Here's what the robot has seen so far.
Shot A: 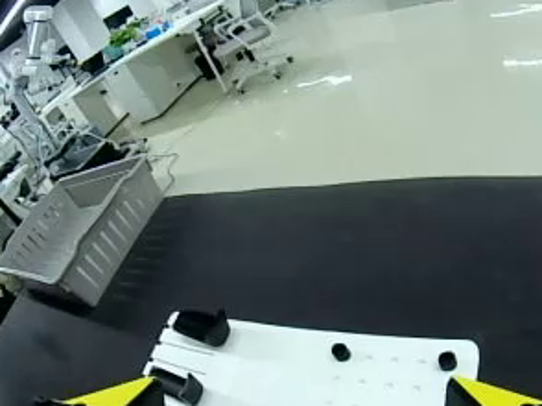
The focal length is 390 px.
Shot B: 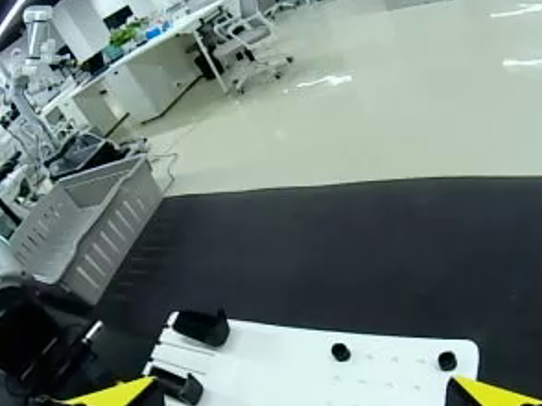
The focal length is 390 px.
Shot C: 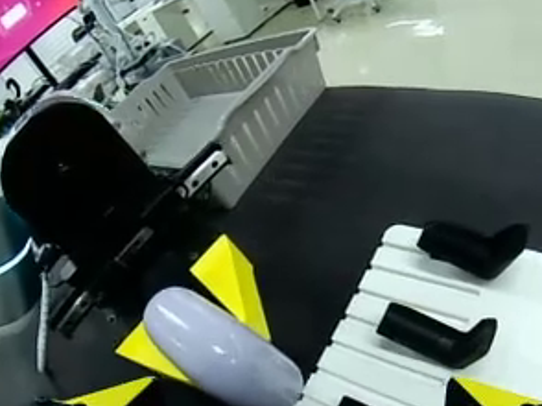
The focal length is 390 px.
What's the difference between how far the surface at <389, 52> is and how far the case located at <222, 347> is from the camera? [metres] Approximately 2.05 meters
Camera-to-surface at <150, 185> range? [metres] Approximately 0.20 meters
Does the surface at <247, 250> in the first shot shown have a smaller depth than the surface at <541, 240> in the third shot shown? No
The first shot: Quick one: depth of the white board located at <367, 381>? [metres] Approximately 0.25 meters
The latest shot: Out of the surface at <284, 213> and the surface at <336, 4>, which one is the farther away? The surface at <336, 4>
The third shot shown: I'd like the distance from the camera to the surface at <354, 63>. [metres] Approximately 2.24 meters
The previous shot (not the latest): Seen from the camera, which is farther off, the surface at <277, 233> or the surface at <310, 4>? The surface at <310, 4>
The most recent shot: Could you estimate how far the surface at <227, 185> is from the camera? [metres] Approximately 0.38 meters
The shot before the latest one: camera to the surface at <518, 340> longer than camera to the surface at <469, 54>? No
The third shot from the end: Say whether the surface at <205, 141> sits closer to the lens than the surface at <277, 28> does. Yes
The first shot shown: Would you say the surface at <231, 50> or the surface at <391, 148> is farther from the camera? The surface at <231, 50>
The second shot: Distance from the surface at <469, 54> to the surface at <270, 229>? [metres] Approximately 2.37 meters
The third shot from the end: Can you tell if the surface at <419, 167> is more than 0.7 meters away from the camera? Yes
